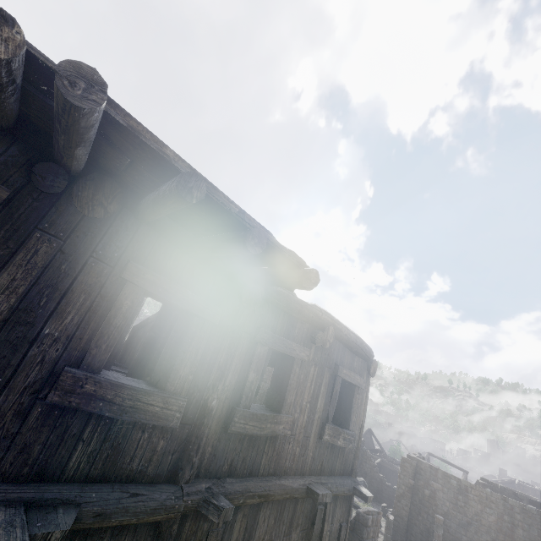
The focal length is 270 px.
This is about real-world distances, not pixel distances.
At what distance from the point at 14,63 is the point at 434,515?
33.9 metres

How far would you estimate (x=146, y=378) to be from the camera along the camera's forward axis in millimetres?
4918

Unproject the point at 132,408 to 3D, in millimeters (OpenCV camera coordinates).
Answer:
(-1403, 1403, 2746)

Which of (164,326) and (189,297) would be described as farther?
(164,326)

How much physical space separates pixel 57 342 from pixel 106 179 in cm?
160

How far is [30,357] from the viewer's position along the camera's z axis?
2.28 m

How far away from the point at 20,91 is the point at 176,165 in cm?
107

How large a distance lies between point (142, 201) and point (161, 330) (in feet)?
10.6

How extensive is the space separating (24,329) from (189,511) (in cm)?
267

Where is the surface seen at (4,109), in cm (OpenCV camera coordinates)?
(-183, -111, 186)

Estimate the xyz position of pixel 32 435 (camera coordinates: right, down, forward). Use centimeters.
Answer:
(-199, 138, 226)

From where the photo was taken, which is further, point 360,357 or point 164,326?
point 360,357

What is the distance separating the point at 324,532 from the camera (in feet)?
16.3

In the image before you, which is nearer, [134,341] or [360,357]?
[360,357]

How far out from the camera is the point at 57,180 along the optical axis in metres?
2.37

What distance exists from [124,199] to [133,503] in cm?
304

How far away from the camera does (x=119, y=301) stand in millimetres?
2777

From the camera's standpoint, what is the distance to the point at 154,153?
6.44 feet

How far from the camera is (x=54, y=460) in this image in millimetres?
2357

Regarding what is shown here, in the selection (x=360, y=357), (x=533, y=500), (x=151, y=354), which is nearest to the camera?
(x=151, y=354)

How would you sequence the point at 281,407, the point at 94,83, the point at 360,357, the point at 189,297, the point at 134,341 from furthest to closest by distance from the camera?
1. the point at 134,341
2. the point at 360,357
3. the point at 281,407
4. the point at 189,297
5. the point at 94,83

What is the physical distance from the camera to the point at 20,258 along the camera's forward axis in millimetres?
2275

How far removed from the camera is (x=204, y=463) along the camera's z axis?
340 cm
